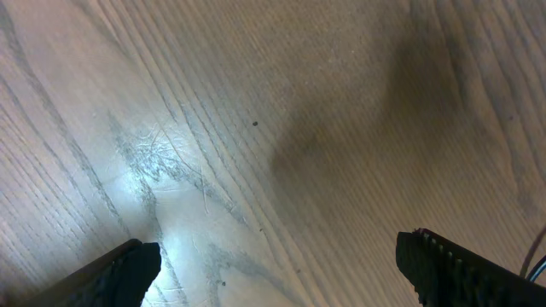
Operator: What's the depth of point (148, 212) in this frame, in mm?
Robot: 203 mm
Operator: What's the depth of point (177, 116) in this frame, in mm?
Robot: 197 mm
Operator: What's the depth of point (189, 251) in this frame, in mm?
Robot: 207 mm
Operator: What's the depth of point (450, 196) in this frame, in mm?
Robot: 209 mm
Operator: What's the depth of point (422, 236) in this frame, in mm?
Robot: 85 mm
Operator: What's the depth of point (242, 224) in this frame, in mm?
Robot: 206 mm
Operator: What's the range from the camera to point (206, 203), in mm?
Robot: 204 mm
